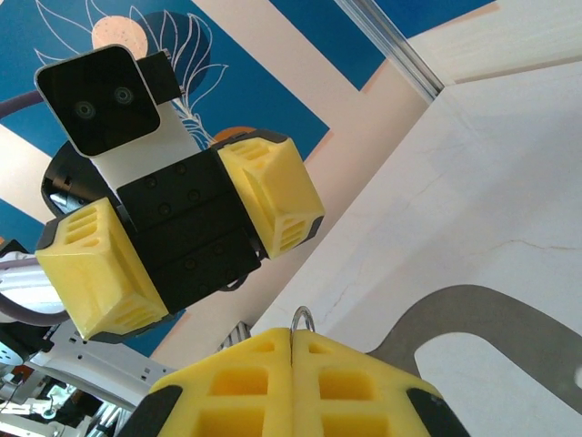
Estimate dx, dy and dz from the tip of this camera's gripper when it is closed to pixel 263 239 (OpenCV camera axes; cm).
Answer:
(-1.3, -2.4, 6.3)

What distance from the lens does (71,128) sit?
0.163m

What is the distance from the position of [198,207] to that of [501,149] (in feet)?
1.676

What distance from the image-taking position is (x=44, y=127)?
682mm

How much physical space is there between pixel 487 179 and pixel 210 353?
713 millimetres

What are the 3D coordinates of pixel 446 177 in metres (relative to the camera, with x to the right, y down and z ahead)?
(0.261, -0.067, 0.588)

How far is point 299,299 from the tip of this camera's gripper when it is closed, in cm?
64.4

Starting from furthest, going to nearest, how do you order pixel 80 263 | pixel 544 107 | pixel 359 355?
1. pixel 544 107
2. pixel 80 263
3. pixel 359 355

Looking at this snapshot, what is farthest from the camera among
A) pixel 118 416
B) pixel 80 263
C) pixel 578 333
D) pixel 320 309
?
pixel 118 416

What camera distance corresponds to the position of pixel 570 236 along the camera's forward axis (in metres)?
0.367

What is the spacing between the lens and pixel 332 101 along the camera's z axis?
80.4 centimetres

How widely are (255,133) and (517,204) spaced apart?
0.409 m

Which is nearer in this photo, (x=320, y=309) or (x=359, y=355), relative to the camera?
(x=359, y=355)

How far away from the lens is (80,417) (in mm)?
1252

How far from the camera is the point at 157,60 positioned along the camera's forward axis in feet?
0.557

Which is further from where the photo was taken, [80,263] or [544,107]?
[544,107]

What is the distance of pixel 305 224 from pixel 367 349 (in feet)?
1.351

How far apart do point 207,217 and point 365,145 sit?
72.2cm

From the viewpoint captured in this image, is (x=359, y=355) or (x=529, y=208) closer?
(x=359, y=355)

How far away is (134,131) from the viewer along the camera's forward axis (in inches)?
6.89

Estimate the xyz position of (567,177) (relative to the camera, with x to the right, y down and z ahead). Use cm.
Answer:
(32.4, -4.8, 41.1)

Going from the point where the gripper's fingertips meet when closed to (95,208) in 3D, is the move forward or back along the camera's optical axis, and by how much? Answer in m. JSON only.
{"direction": "forward", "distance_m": 0.051}

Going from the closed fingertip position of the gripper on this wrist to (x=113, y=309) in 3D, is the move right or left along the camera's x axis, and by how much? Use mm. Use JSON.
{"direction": "left", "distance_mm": 55}

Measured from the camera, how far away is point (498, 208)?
0.464 meters

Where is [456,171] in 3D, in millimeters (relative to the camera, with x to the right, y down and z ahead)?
(273, -76, 579)

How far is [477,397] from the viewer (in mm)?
342

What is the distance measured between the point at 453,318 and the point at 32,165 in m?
0.779
